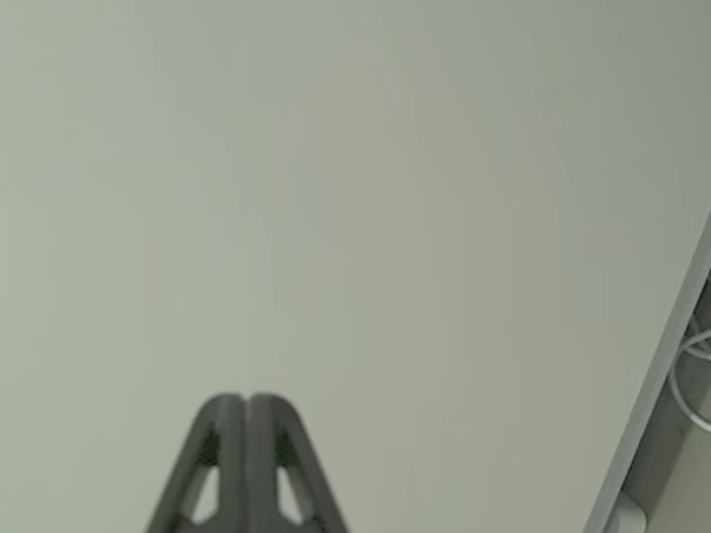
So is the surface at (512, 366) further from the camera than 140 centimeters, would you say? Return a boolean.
false
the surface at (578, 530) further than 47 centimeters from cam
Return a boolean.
true
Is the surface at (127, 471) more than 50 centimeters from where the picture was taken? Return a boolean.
true
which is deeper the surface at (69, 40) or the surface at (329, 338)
surface at (329, 338)
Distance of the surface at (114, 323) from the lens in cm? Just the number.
73.7
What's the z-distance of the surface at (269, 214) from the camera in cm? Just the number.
72.1
